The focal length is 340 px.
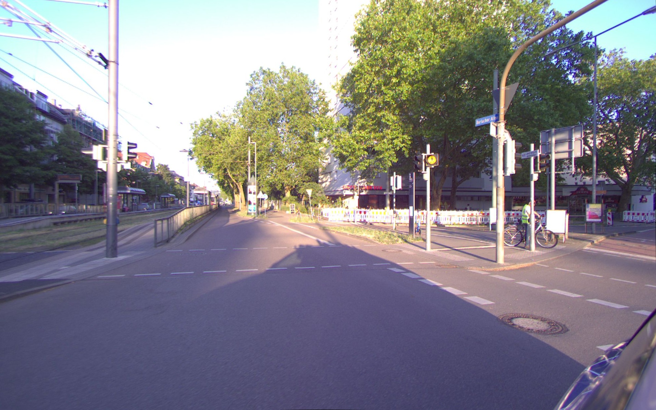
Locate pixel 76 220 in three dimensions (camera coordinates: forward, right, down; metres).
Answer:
(25.34, -18.46, 1.40)

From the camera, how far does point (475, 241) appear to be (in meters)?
13.1

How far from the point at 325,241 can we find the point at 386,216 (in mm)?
18515

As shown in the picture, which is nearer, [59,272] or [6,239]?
[59,272]

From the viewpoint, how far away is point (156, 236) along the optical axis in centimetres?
1440

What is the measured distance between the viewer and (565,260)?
375 inches

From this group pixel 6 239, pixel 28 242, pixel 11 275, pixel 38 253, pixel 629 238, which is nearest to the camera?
pixel 11 275

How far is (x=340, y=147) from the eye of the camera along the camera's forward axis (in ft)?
99.6

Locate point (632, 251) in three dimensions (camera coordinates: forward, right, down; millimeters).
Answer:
(11208, 10224, 1616)

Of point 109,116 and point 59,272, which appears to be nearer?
point 59,272

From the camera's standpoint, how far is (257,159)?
4982cm

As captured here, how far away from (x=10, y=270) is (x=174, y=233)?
6.95 meters

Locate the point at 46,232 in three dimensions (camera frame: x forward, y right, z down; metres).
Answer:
(17.27, -14.09, 1.53)

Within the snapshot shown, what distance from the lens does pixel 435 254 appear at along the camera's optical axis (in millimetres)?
10530

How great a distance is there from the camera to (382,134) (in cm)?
2638

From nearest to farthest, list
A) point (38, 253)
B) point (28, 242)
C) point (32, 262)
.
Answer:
1. point (32, 262)
2. point (38, 253)
3. point (28, 242)

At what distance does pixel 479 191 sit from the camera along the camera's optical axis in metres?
47.2

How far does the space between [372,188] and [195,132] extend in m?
34.8

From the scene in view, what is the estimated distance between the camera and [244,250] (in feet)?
36.2

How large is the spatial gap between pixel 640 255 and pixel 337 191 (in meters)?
34.8

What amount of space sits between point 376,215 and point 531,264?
23.0 metres

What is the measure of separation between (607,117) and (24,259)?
5495 cm
